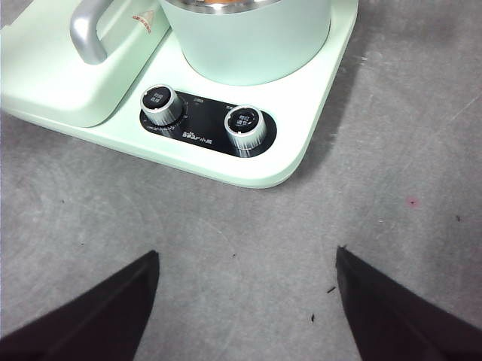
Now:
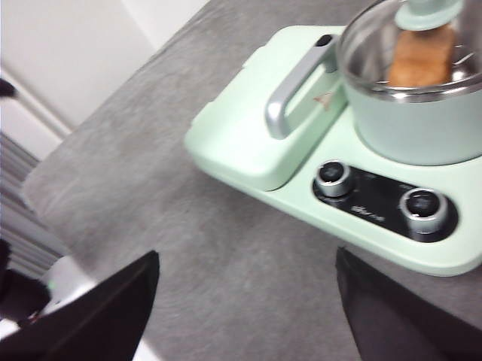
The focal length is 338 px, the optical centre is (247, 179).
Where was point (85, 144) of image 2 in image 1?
out of view
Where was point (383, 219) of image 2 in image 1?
[211, 141]
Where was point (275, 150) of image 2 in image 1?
[91, 78]
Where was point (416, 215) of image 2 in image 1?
[239, 132]
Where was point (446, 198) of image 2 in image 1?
[262, 112]
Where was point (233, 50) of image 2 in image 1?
out of view
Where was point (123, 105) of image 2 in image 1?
out of view
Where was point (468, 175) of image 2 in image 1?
[283, 92]
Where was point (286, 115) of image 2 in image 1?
[101, 36]
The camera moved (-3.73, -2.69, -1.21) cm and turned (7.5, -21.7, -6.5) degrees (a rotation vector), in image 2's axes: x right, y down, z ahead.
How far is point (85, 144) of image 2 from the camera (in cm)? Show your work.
In image 1: out of view, so can't triangulate
Estimated depth: about 74.8 cm
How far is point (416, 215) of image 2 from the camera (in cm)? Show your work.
In image 1: (239, 132)
Lens distortion: small
Corrected for the turn = (239, 132) rotated by (-7.5, 21.7, 6.5) degrees = (375, 182)
Shift in x = 375 - 416 = -41 px
Pixels from centre = 375 - 247 = 128 px
Depth = (focal length * move right - pixels from centre * move ahead) / shift = (338 * (-3.73) - 128 * (-1.21)) / (-41) = (-1260.74 - (-154.88)) / (-41) = -1105.86 / (-41) = 27.0 cm
